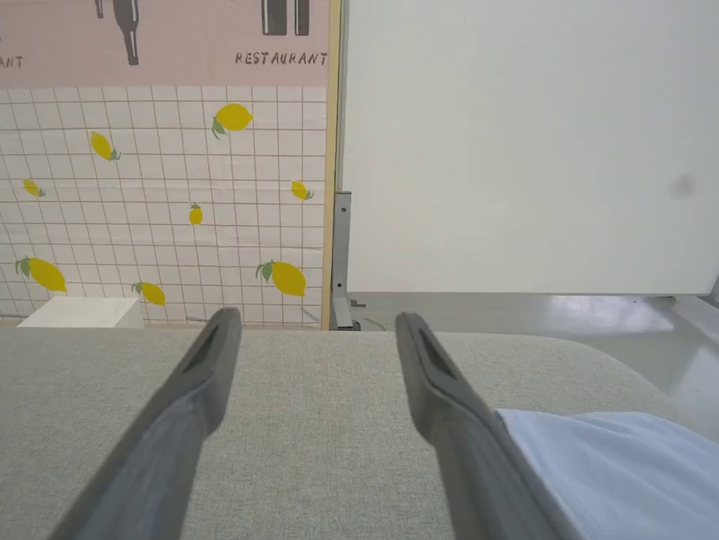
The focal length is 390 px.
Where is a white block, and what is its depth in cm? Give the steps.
Location: (68, 311)
Edges: (34, 311), (141, 312)
Apparent size = √((141 − 34)² + (312 − 311)²) = 107 px
True size ≈ 24.4 cm
Distance = focal length × true size / apparent size = 390 × 24.4 / 107 = 88.9 cm
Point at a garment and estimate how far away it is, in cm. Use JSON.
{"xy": [669, 507], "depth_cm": 18.9}
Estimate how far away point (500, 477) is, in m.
0.062
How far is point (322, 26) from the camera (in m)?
0.728
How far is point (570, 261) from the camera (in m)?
1.119
